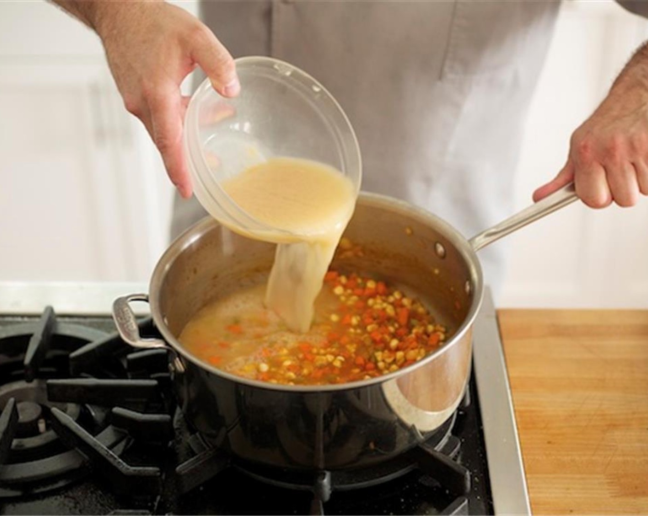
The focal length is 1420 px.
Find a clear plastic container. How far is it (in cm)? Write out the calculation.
Pixel: (263, 134)
Edge pixels: (189, 167), (337, 103)
Size in pixels = √((337 − 189)² + (167 − 103)²) = 161 px
Real size ≈ 13.6 cm
Distance from the camera = focal length × real size / size in pixels = 1420 × 13.6 / 161 = 120.0 cm
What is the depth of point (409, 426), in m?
1.032
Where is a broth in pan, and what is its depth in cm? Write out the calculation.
Pixel: (330, 342)
Edge pixels: (180, 342), (444, 326)
Size in pixels = √((444 − 180)² + (342 − 326)²) = 264 px
Real size ≈ 22.3 cm
Distance from the camera = focal length × real size / size in pixels = 1420 × 22.3 / 264 = 119.9 cm
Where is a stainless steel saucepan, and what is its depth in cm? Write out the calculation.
Pixel: (340, 406)
Edge pixels: (175, 379), (573, 198)
Size in pixels = √((573 − 175)² + (379 − 198)²) = 437 px
Real size ≈ 32.2 cm
Distance from the camera = focal length × real size / size in pixels = 1420 × 32.2 / 437 = 104.6 cm
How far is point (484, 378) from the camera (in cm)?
115.7
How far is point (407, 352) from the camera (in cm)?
116.4
